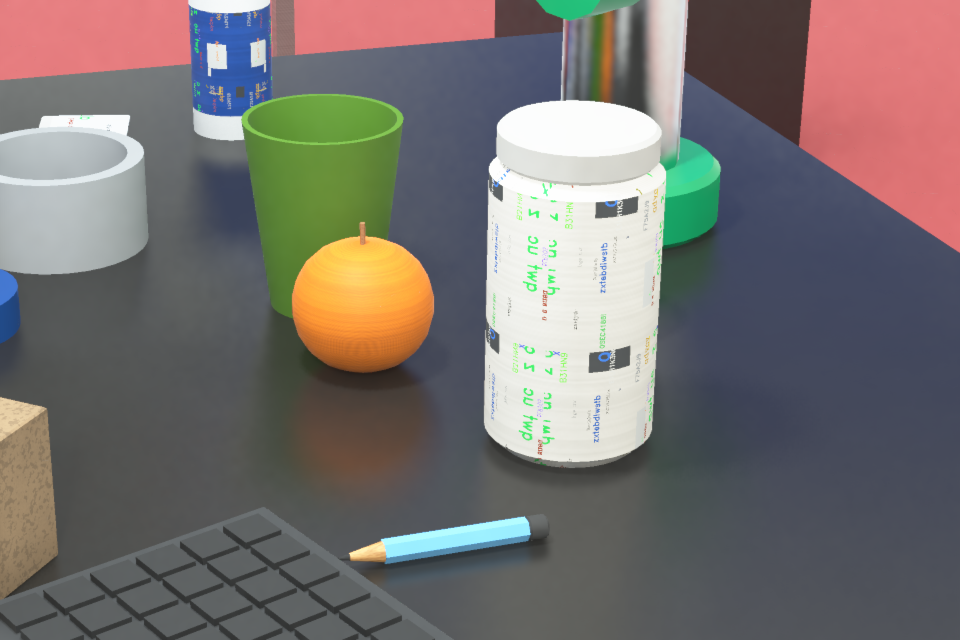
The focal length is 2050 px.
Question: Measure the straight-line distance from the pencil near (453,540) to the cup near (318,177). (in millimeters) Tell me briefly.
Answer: ~233 millimetres

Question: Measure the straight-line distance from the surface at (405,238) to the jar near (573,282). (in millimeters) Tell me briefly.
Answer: ~289 millimetres

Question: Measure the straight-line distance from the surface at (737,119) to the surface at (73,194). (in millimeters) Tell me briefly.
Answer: ~457 millimetres

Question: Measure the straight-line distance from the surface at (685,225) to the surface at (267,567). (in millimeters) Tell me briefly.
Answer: ~406 millimetres

